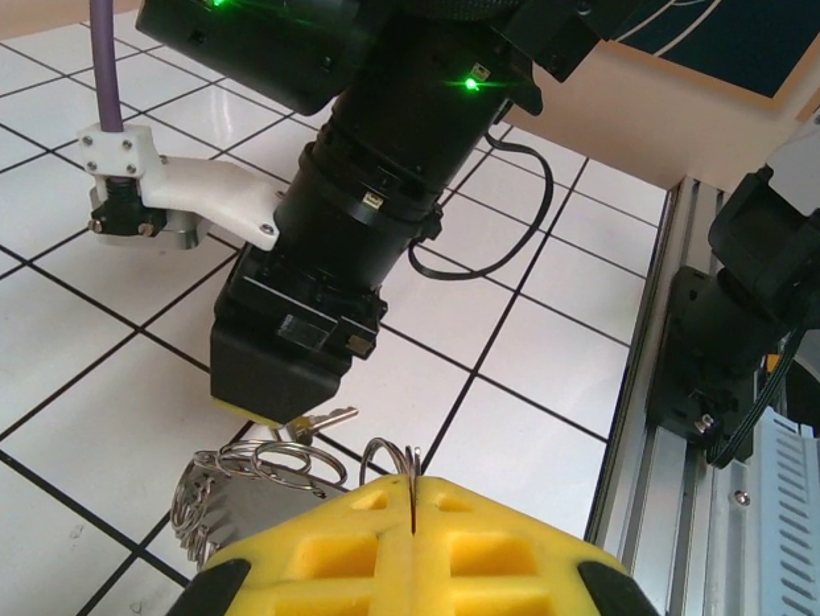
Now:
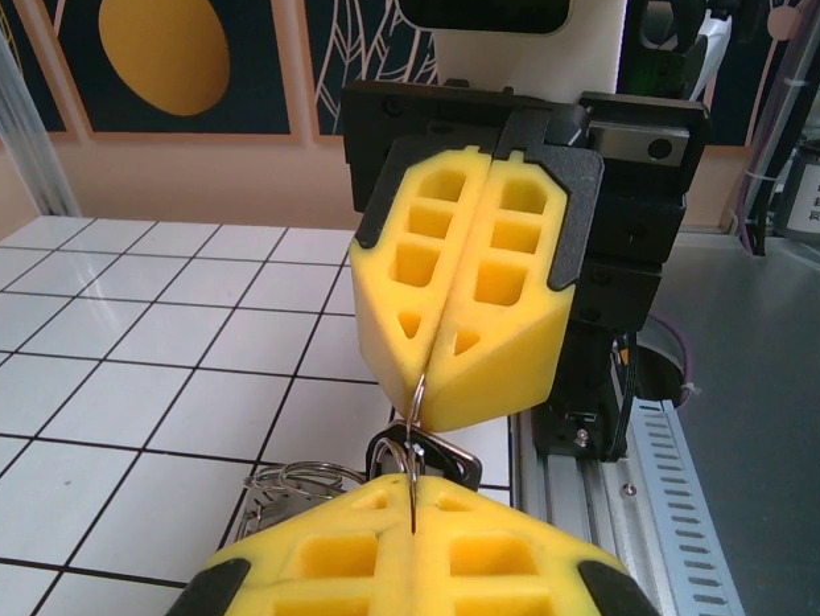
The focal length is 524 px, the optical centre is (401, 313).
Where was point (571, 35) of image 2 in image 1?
out of view
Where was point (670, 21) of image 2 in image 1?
out of view
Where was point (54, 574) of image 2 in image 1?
[131, 333]
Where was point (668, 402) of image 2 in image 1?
[808, 429]
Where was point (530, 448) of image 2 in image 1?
[639, 410]
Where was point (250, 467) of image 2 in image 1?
hidden
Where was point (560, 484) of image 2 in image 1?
[663, 462]
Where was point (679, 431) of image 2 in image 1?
[813, 462]
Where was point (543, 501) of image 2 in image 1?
[639, 469]
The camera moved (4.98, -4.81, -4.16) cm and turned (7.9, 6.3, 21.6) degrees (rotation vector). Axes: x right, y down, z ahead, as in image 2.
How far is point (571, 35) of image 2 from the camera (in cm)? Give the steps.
Match in image 1: out of view, so can't triangulate
Depth ≈ 13.0 cm
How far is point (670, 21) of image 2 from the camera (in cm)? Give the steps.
Match in image 1: out of view, so can't triangulate
Depth ≈ 24.9 cm
